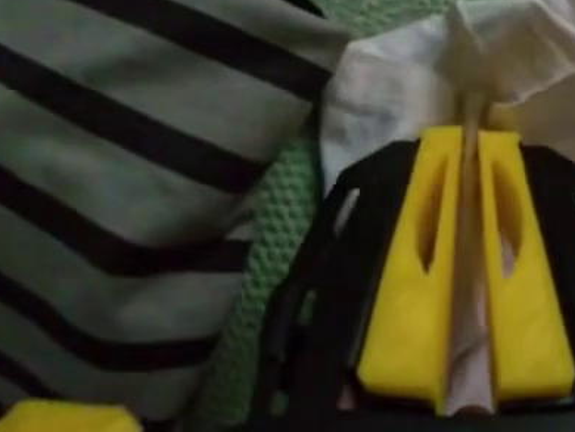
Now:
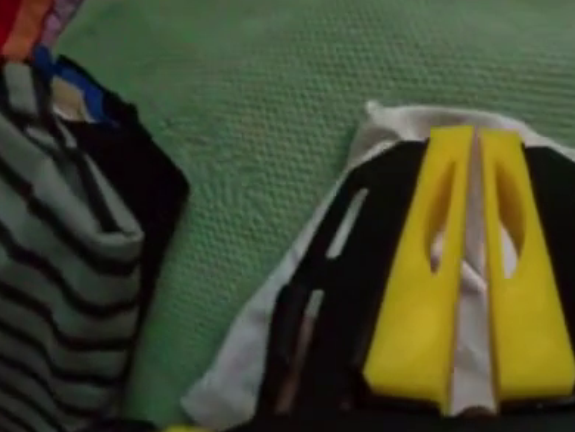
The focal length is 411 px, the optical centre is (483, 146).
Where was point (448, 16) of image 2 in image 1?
out of view
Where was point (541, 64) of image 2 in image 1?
out of view
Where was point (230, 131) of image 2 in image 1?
out of view
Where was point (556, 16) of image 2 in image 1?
out of view
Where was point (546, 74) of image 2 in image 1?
out of view
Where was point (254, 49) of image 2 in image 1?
out of view
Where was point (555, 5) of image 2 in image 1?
out of view
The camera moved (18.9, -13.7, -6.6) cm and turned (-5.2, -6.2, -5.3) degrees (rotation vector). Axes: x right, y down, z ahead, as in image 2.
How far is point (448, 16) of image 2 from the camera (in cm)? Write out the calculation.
In image 1: out of view, so can't triangulate
Depth by eye ≈ 34.8 cm
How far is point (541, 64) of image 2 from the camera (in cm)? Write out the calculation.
In image 1: out of view, so can't triangulate
Depth by eye ≈ 32.9 cm
